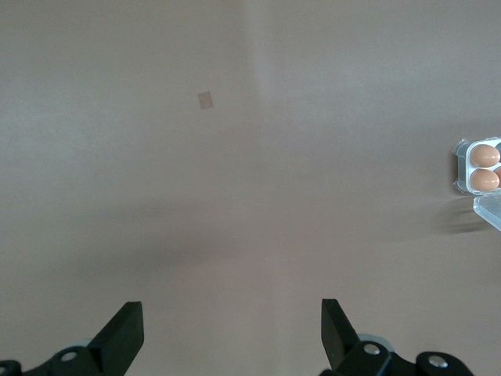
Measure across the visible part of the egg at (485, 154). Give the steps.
Real size: about 4.1 cm
Edges: (485, 144), (485, 167)
Size in the image = 167 - 144 = 23 px
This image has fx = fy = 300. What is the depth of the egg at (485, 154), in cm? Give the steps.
Distance from the camera = focal length * real size / size in the image = 300 * 4.1 / 23 = 53.5 cm
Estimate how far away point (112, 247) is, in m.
0.600
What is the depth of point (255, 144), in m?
0.571
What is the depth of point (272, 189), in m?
0.586
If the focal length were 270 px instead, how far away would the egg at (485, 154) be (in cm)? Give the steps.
Distance from the camera = focal length * real size / size in the image = 270 * 4.1 / 23 = 48.1 cm
